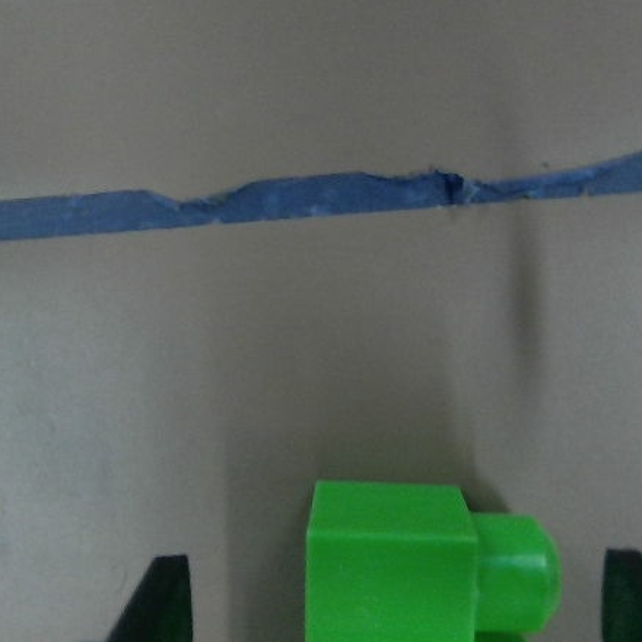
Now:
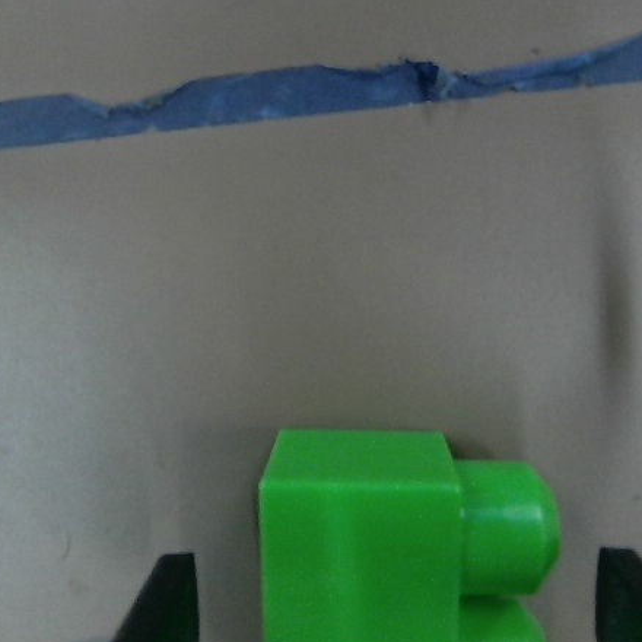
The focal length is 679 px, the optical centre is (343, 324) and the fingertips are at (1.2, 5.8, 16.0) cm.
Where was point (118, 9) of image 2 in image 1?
[192, 121]
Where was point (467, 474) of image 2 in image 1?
[482, 526]
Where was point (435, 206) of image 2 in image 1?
[457, 292]
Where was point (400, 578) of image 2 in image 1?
[424, 616]
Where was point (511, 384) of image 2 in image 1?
[518, 445]
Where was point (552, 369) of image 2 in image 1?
[555, 433]
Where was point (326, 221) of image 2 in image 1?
[362, 302]
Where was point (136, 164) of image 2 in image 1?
[201, 250]
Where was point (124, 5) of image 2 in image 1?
[197, 117]
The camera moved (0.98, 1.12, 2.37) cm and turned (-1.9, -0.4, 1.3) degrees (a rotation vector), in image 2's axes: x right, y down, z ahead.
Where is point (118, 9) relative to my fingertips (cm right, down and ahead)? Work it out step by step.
Match in image 1: (192, 121)
Lens distortion: small
With the camera's turn undone = (192, 121) rotated by (1.9, 0.4, -1.3) degrees = (191, 100)
Shift in y = 100 - 9 = 91 px
Pixels from centre = 100 - 324 = -224 px
Depth = (focal length × move down - pixels from centre × move ahead) / shift = (679 × 1.12 - (-224) × 2.37) / 91 = (760.48 - (-530.88)) / 91 = 1291.36 / 91 = 14.2 cm
Right of the camera = (x - centre x) × depth / focal length = (118 - 343) × 14.2 / 679 = -4.7 cm
Down from the camera = (y - centre y) × depth / focal length = (9 - 324) × 14.2 / 679 = -6.6 cm
Offset = (right, down, depth) - fingertips = (-4.7, -6.6, 14.2) - (1.2, 5.8, 16.0) = (-5.9, -12.4, -1.8) cm
Is that point where the fingertips would close? no
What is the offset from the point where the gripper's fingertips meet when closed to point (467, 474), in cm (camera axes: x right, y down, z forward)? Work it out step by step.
Match in image 1: (482, 526)
Lens distortion: small
With the camera's turn undone = (482, 526) rotated by (1.9, 0.4, -1.3) degrees = (490, 499)
Shift in y = 499 - 474 = 25 px
Pixels from centre = 499 - 324 = 175 px
Depth = (focal length × move down - pixels from centre × move ahead) / shift = (679 × 1.12 - 175 × 2.37) / 25 = (760.48 - 414.75) / 25 = 345.73 / 25 = 13.8 cm
Right of the camera = (x - centre x) × depth / focal length = (467 - 343) × 13.8 / 679 = 2.5 cm
Down from the camera = (y - centre y) × depth / focal length = (474 - 324) × 13.8 / 679 = 3.0 cm
Offset = (right, down, depth) - fingertips = (2.5, 3.0, 13.8) - (1.2, 5.8, 16.0) = (1.3, -2.8, -2.2) cm
Is that point where the fingertips would close? no
